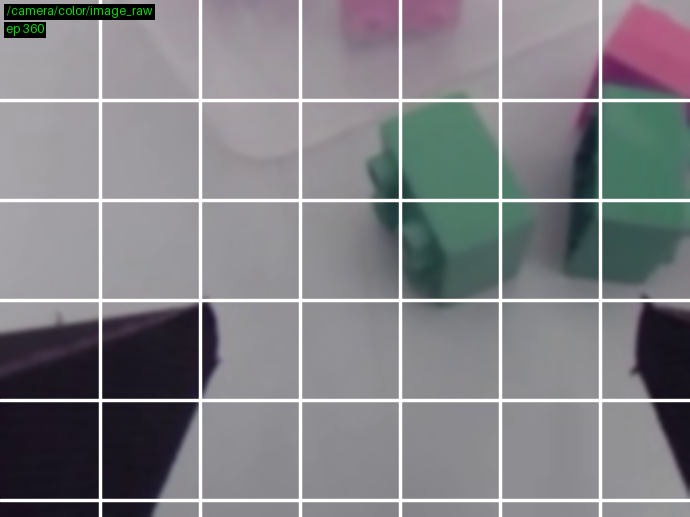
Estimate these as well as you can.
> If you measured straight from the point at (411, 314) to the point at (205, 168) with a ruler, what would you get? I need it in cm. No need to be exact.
6 cm.
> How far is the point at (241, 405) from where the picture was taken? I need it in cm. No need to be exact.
15 cm.
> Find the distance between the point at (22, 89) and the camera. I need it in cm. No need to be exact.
18 cm.
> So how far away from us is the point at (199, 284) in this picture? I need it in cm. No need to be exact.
16 cm.
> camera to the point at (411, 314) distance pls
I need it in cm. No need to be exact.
15 cm.
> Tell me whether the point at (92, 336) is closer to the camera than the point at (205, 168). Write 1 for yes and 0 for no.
1
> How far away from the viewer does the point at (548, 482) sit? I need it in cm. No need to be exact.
14 cm.
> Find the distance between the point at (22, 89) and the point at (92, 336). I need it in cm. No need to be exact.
14 cm.
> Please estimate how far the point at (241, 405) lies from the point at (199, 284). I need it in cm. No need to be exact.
3 cm.
